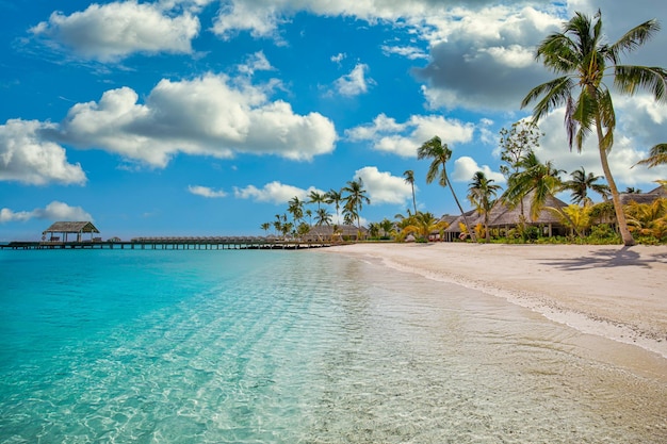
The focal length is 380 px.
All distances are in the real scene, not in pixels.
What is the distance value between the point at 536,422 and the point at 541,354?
1.87 meters

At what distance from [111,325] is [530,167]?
26.1 meters

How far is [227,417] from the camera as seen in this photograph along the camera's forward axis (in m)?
3.26

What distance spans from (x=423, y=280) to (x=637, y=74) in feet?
36.2

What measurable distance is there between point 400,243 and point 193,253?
28.1 m

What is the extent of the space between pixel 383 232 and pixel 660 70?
51054 millimetres

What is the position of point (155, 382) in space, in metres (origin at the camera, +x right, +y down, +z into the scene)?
(-1.94, 1.75, 4.18)

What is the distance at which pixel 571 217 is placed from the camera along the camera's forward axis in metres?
24.3

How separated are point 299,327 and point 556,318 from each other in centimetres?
423

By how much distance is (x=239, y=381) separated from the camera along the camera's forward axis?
13.5 feet

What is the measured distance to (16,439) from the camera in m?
2.98

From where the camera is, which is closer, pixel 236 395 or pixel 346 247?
pixel 236 395

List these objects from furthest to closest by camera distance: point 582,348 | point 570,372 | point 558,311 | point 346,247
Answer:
1. point 346,247
2. point 558,311
3. point 582,348
4. point 570,372

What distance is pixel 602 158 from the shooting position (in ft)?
48.8

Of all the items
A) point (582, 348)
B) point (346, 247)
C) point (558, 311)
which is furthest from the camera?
point (346, 247)

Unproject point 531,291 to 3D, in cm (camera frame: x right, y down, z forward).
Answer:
(463, 162, 902)

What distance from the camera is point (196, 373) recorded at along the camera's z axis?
4.46m

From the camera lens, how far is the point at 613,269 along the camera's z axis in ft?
34.5

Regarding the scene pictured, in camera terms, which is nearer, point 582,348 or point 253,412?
point 253,412

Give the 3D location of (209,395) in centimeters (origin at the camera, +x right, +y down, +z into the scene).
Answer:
(-121, 170, 376)

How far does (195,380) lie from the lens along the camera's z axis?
421cm

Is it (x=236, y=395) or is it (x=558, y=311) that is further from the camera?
(x=558, y=311)

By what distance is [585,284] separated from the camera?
9023mm
